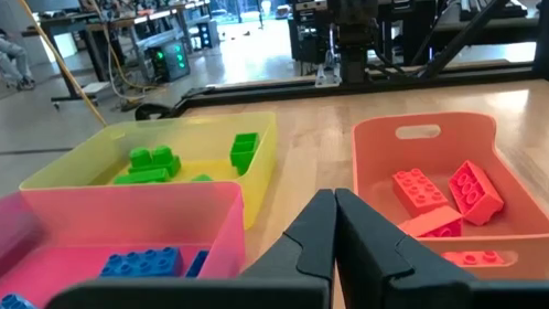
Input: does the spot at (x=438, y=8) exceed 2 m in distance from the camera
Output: No
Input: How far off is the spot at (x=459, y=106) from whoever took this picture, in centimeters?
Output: 58.2 cm
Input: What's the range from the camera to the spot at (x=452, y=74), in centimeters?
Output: 68.4 cm
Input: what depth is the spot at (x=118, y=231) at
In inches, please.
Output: 14.9 in
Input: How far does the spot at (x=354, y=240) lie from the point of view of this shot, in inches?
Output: 3.0 in
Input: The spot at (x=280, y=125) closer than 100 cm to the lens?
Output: Yes
